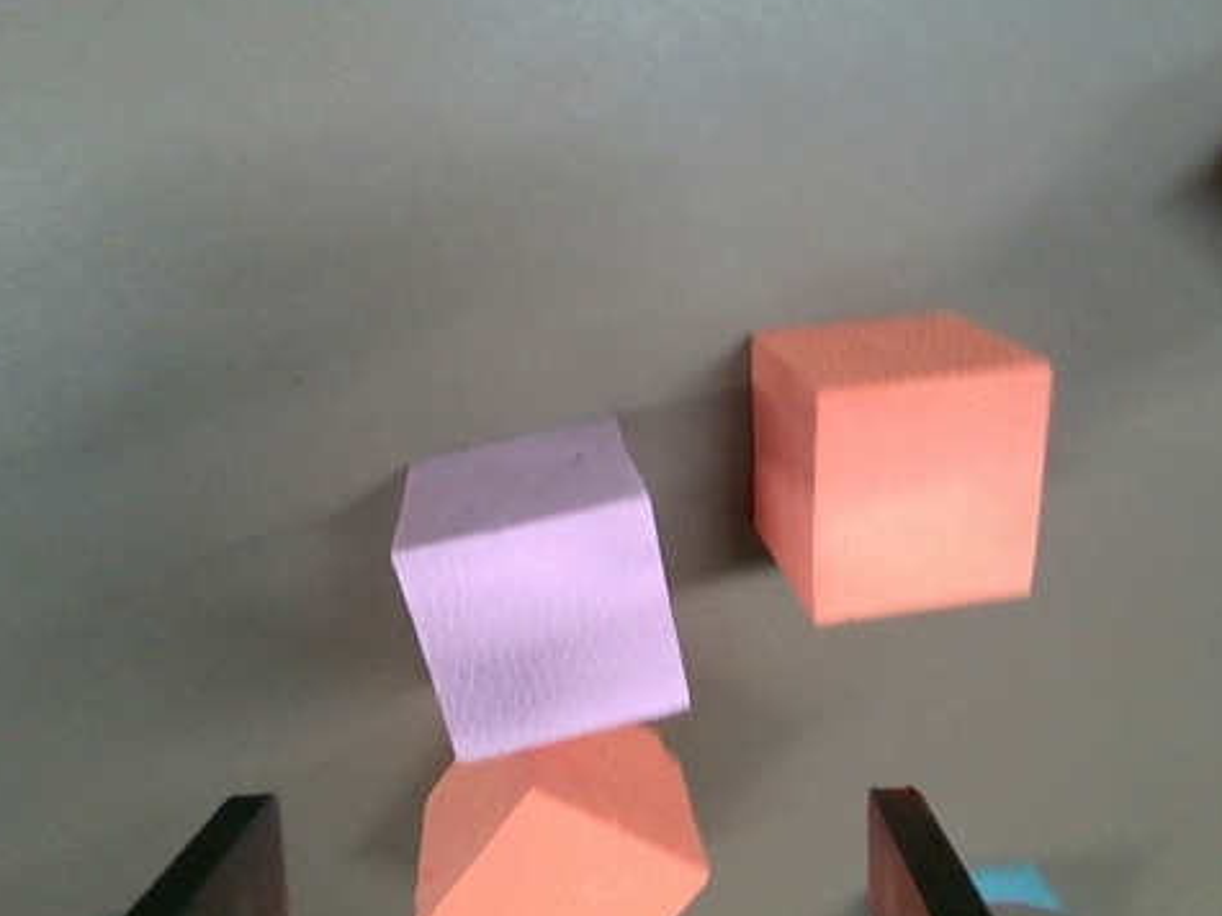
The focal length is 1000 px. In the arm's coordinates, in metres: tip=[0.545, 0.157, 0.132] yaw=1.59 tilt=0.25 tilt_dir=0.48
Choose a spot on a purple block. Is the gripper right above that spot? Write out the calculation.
Purple block: pixel (526, 549)
Going straight down, the gripper lands at: (558, 584)
Offset right in the picture ≈ -0.007 m
Offset up in the picture ≈ 0.009 m
Picture right, in the arm's axes = (cos(yaw), sin(yaw)) = (cos(1.59), sin(1.59)) = (-0.019, 1.000)
Picture up, in the arm's axes = (-sin(yaw), cos(yaw)) = (-1.000, -0.019)
Move = offset right × picture right + offset up × picture up = -0.007 × (-0.019, 1.000) + 0.009 × (-1.000, -0.019) = (-0.009, -0.007) m
New position = tip + move = (0.545, 0.157) + (-0.009, -0.007) = (0.536, 0.150) m
Distance to move = √((-0.009)² + (-0.007)²) = 0.011 m
Lined up (within 0.02 m)? 0.011 < 0.02, so yes
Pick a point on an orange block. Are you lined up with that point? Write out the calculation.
Orange block: pixel (904, 425)
Going straight down, the gripper lands at: (558, 584)
Offset right in the picture ≈ 0.084 m
Offset up in the picture ≈ 0.033 m
Picture right, in the arm's axes = (cos(yaw), sin(yaw)) = (cos(1.59), sin(1.59)) = (-0.019, 1.000)
Picture up, in the arm's axes = (-sin(yaw), cos(yaw)) = (-1.000, -0.019)
Move = offset right × picture right + offset up × picture up = 0.084 × (-0.019, 1.000) + 0.033 × (-1.000, -0.019) = (-0.035, 0.083) m
New position = tip + move = (0.545, 0.157) + (-0.035, 0.083) = (0.510, 0.240) m
Distance to move = √((-0.035)² + 0.083²) = 0.090 m
Lined up (within 0.02 m)? 0.090 ≥ 0.02, so no
